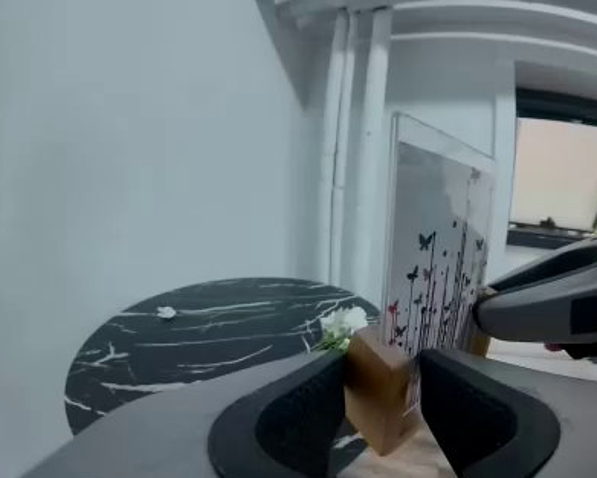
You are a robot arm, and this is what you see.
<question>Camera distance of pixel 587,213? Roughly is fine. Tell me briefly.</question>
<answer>From the lens, pixel 587,213 is about 28 in away.</answer>
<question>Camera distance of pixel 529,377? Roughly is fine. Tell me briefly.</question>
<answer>From the lens, pixel 529,377 is about 2 in away.</answer>
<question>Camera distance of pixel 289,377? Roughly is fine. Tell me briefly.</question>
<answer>From the lens, pixel 289,377 is about 3 in away.</answer>
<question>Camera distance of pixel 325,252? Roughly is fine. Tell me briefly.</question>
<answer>From the lens, pixel 325,252 is about 42 in away.</answer>
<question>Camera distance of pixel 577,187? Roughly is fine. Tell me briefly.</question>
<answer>From the lens, pixel 577,187 is about 29 in away.</answer>
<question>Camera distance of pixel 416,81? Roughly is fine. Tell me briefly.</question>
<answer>From the lens, pixel 416,81 is about 35 in away.</answer>
